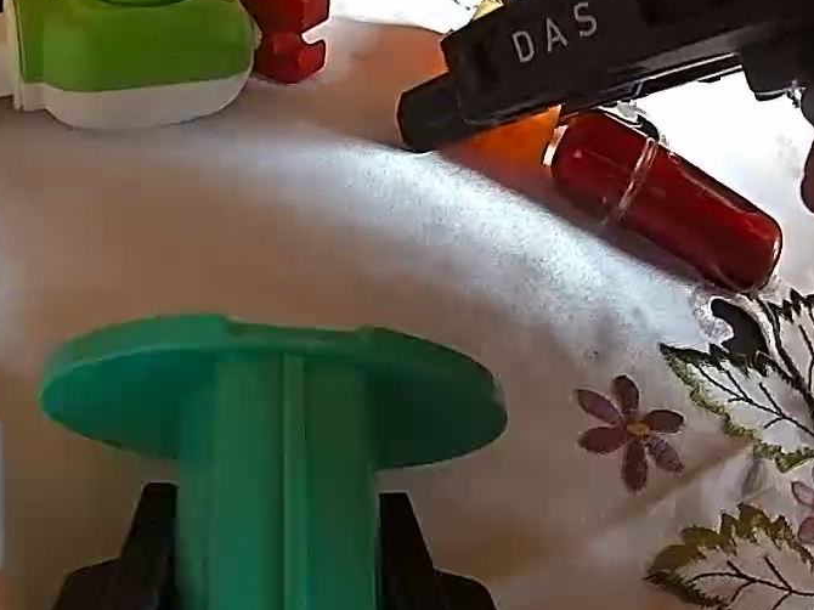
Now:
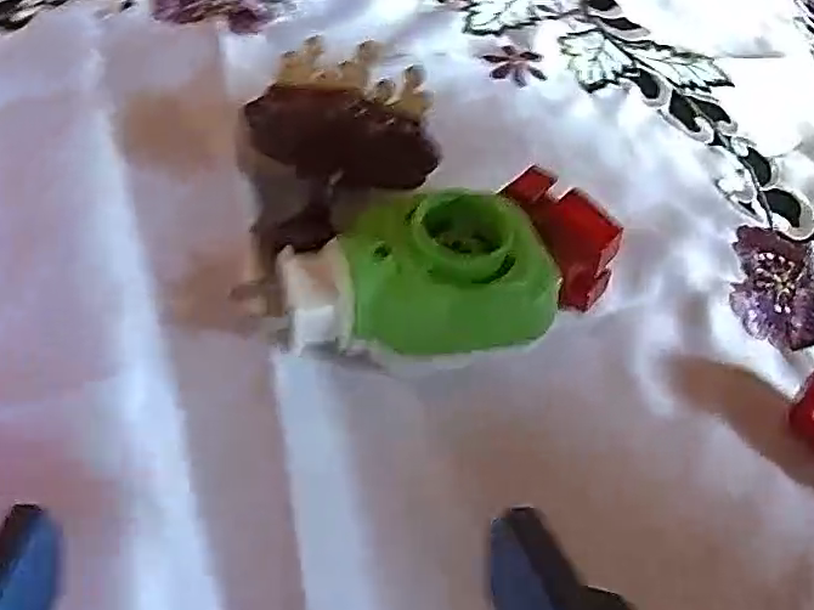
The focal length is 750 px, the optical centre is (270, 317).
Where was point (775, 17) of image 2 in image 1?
out of view
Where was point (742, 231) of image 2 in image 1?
hidden
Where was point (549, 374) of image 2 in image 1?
[254, 132]
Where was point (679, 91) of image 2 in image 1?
out of view
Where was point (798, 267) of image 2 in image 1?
hidden
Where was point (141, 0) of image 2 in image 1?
out of view
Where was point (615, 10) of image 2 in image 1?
out of view
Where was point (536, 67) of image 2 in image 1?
out of view
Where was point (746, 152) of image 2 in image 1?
out of view
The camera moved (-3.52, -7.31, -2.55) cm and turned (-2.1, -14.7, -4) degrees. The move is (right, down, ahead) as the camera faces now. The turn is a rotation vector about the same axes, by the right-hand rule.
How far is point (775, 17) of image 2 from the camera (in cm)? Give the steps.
In image 1: out of view, so can't triangulate
Estimated depth ≈ 35.1 cm
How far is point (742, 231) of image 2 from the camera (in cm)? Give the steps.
In image 1: hidden, so can't triangulate
Estimated depth ≈ 25.1 cm
